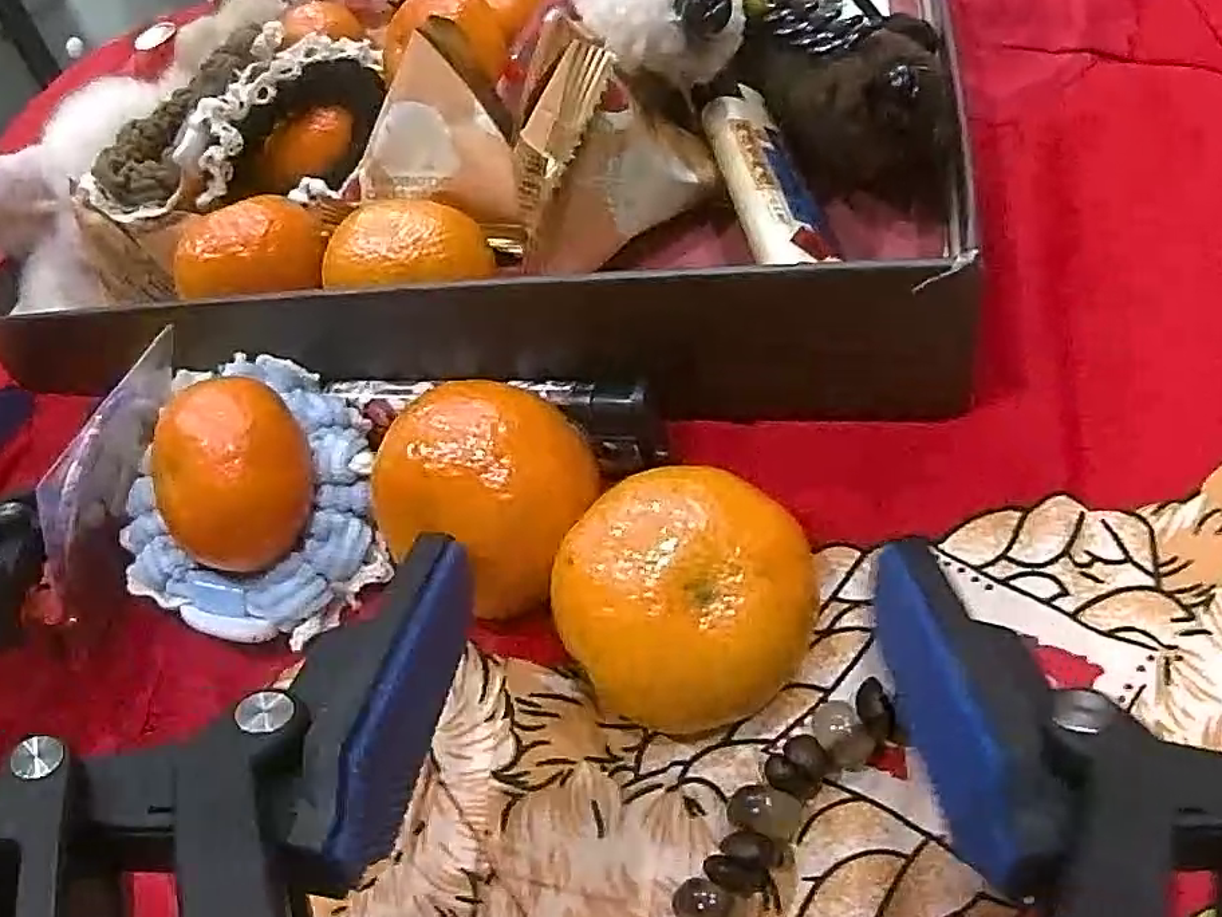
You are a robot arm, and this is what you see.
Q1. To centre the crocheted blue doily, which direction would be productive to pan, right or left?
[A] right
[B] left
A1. B

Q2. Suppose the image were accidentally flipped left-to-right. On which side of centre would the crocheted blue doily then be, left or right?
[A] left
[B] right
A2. B

